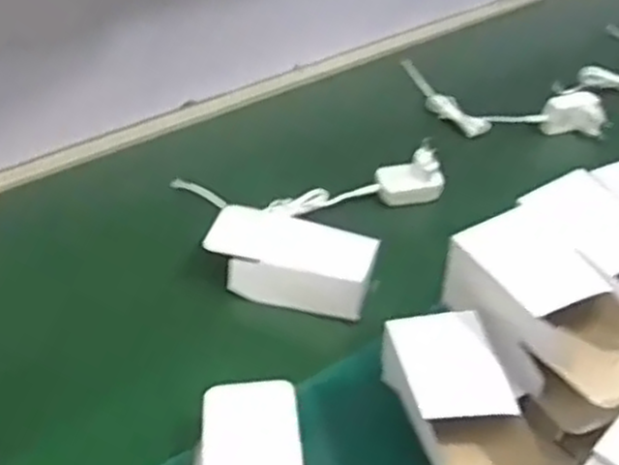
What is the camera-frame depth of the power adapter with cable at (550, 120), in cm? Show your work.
Edge pixels: (416, 87), (607, 120)
Actual size parallel to the image plane ≈ 23.1 cm
Size in pixels = √((607 - 416)² + (120 - 87)²) = 194 px
Focal length ≈ 760 px
Depth = focal length · actual size / size in pixels = 760 · 23.1 / 194 = 90.5 cm
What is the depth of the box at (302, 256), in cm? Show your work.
Edge pixels: (202, 241), (369, 284)
Actual size parallel to the image plane ≈ 15.4 cm
Size in pixels = √((369 - 202)² + (284 - 241)²) = 172 px
Depth = focal length · actual size / size in pixels = 760 · 15.4 / 172 = 68.0 cm
